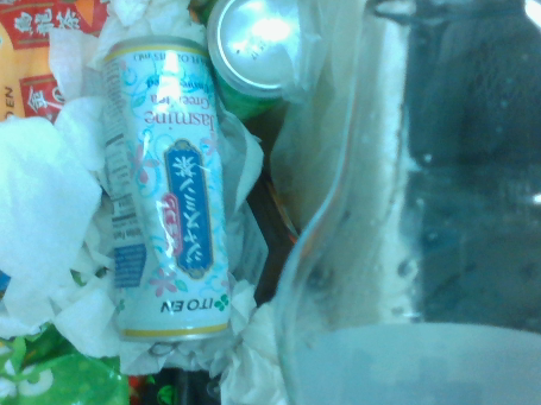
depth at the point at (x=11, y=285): 30.4 centimetres
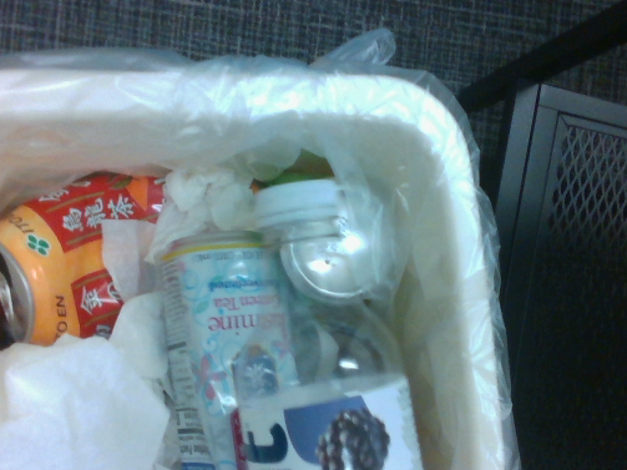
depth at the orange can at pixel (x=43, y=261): 32.2 centimetres
